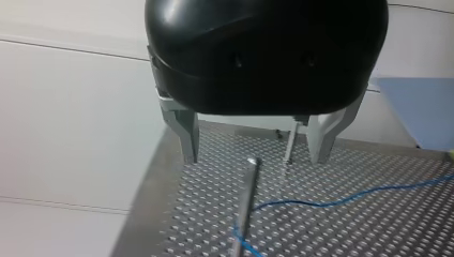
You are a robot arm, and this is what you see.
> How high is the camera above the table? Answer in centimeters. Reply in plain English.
The camera is at 28.9 centimeters.
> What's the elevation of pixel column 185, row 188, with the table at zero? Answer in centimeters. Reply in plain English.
It's 0.0 centimeters up.
